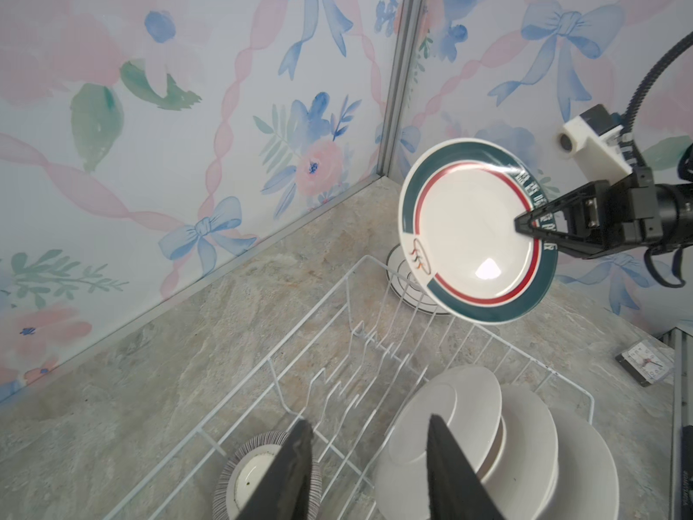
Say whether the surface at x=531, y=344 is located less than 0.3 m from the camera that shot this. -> No
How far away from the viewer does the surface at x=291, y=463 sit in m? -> 0.073 m
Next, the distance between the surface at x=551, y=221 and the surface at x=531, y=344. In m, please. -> 0.284 m
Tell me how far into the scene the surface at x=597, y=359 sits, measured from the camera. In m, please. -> 0.481 m
